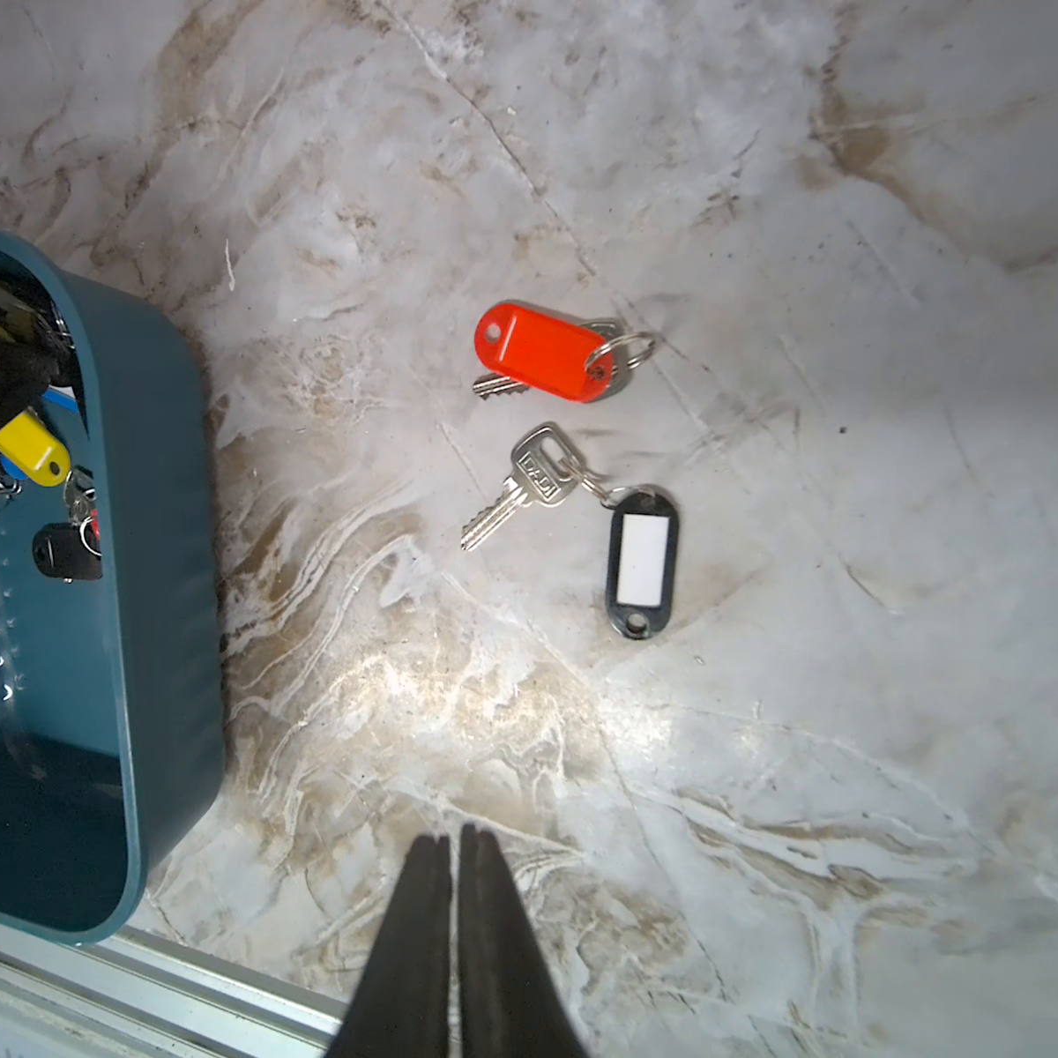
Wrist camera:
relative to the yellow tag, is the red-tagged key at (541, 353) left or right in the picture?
right
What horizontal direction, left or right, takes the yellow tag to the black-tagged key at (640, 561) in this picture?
right
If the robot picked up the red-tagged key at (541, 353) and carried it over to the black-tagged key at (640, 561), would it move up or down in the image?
down
